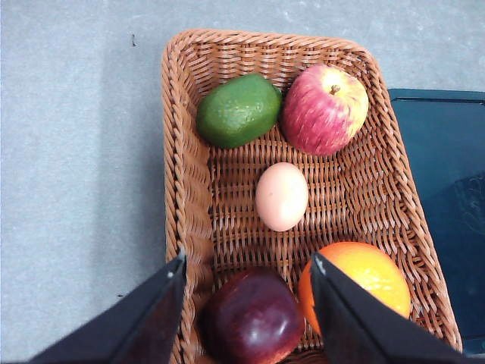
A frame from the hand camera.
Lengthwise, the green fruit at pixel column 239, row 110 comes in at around 8 cm.
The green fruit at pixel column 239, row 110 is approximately 5 cm in width.
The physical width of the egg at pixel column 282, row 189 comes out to 4 cm.
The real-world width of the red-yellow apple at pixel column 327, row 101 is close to 7 cm.
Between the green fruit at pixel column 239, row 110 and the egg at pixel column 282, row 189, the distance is 7 cm.
